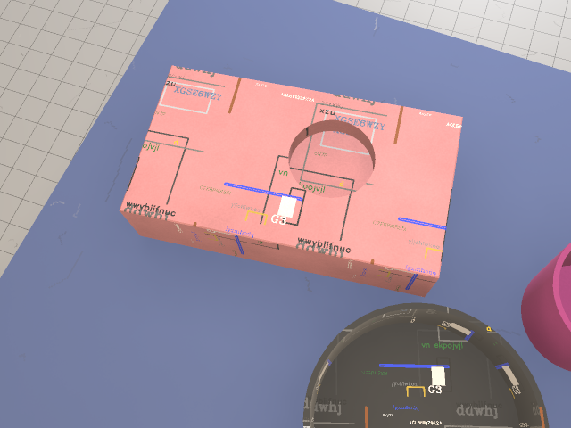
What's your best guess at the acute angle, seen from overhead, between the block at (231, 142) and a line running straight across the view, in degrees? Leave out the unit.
13
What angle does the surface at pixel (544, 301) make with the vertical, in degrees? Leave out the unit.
3
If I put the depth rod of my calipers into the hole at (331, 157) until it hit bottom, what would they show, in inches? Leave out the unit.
0.4
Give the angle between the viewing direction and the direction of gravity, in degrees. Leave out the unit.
21
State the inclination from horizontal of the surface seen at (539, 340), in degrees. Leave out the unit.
87
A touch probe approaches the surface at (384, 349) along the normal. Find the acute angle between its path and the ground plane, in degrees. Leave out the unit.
90
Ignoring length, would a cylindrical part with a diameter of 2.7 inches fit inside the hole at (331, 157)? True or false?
False
